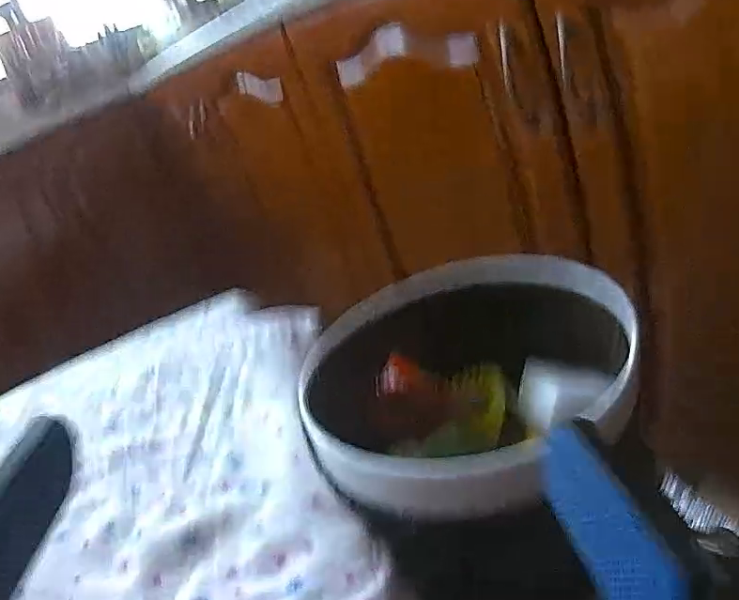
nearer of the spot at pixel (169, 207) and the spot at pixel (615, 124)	the spot at pixel (615, 124)
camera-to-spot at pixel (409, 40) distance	26.3 inches
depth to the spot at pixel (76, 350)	61.4 inches
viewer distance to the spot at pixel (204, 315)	29.4 inches
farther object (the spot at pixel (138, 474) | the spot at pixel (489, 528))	the spot at pixel (138, 474)
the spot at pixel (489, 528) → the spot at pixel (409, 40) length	23.3 inches
